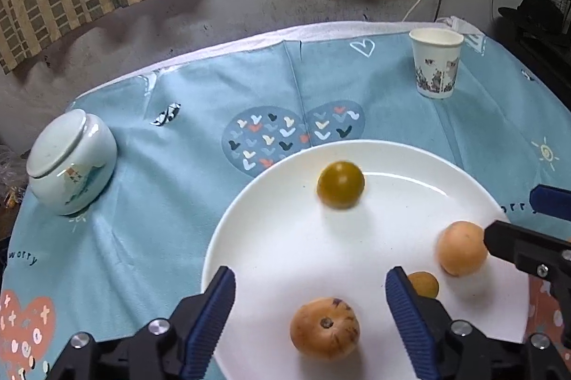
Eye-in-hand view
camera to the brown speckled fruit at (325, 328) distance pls Roughly 6.6 in.
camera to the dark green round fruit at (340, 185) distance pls Roughly 9.2 in.
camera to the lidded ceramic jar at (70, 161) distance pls Roughly 9.3 in.
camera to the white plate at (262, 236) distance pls Roughly 9.4 in.
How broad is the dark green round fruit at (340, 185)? Roughly 1.6 in.
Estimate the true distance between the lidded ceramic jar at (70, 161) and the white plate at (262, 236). Roughly 9.3 in.
